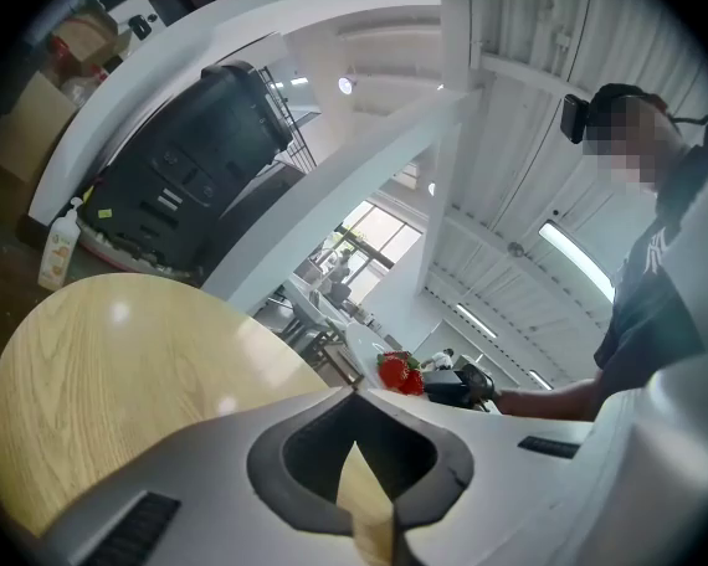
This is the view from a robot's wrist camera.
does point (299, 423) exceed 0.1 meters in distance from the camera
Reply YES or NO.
NO

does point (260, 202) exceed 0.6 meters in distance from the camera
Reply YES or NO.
YES

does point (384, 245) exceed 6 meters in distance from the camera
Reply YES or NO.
NO

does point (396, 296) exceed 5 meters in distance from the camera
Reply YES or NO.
NO

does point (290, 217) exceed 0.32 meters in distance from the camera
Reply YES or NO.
YES

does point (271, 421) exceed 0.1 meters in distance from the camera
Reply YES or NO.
NO

